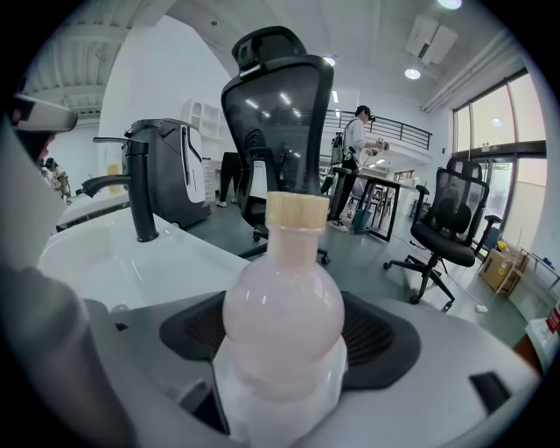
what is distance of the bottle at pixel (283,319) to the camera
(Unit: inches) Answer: About 2.1 inches from the camera.
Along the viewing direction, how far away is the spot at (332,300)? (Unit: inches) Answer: The spot at (332,300) sits about 2.5 inches away.
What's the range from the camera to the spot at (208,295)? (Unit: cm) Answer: It's roughly 6.6 centimeters from the lens.
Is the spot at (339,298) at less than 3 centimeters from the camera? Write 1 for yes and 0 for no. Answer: 0
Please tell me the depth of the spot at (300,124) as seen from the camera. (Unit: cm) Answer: It's roughly 38.3 centimeters from the lens.
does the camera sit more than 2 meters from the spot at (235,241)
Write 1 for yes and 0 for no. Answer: 0
